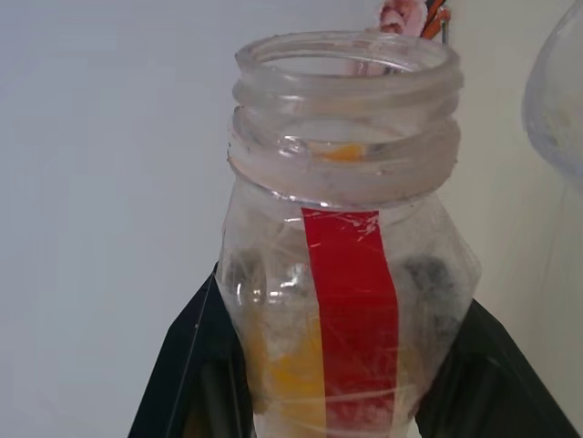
Looking at this photo, what's the depth of point 219,338? The camera is 6.3 cm from point 219,338.
Tell me how far into the scene point 347,409 sits, measured from the camera. It's roughly 6.4 cm from the lens.
Checking: how far is point 235,392 from my camera right now? Roughly 6.4 cm from the viewpoint.
Can you estimate how far point 375,414 is from point 303,405? Somewhere around 1.3 cm.
